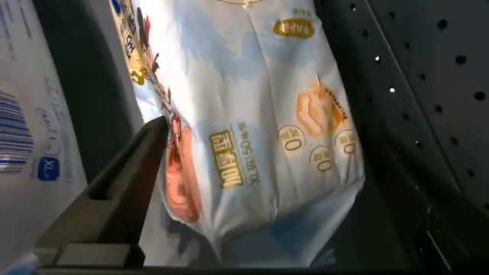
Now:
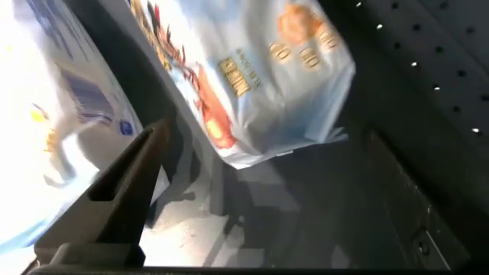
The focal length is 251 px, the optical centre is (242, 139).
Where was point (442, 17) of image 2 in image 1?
[438, 113]
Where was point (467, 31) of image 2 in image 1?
[457, 136]
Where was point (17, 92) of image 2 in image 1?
out of view
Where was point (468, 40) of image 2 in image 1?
[456, 145]
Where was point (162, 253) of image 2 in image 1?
out of view
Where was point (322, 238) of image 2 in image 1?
out of view
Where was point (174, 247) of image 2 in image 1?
out of view
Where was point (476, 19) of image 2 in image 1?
[470, 129]
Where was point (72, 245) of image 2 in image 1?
on the gripper
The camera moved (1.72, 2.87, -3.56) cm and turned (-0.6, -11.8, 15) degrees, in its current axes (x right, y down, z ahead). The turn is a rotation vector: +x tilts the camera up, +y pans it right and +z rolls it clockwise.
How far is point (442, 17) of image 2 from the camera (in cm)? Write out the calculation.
Match in image 1: (438, 113)
Lens distortion: small
Corrected for the turn = (438, 113) rotated by (0.6, 11.8, -15) degrees = (521, 36)
Disparity in x = 521 − 442 = 79 px
Pixels from centre = 521 − 242 = 279 px
Depth = (focal length × move right − pixels from centre × move ahead) ÷ disparity = (251 × 1.72 − 279 × (-3.56)) ÷ 79 = (431.72 − (-993.24)) ÷ 79 = 1424.96 ÷ 79 = 18.0 cm
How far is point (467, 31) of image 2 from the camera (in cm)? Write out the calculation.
Match in image 1: (457, 136)
Lens distortion: small
Corrected for the turn = (457, 136) rotated by (0.6, 11.8, -15) degrees = (556, 55)
Disparity in x = 556 − 467 = 89 px
Pixels from centre = 556 − 242 = 314 px
Depth = (focal length × move right − pixels from centre × move ahead) ÷ disparity = (251 × 1.72 − 314 × (-3.56)) ÷ 89 = (431.72 − (-1117.84)) ÷ 89 = 1549.56 ÷ 89 = 17.4 cm
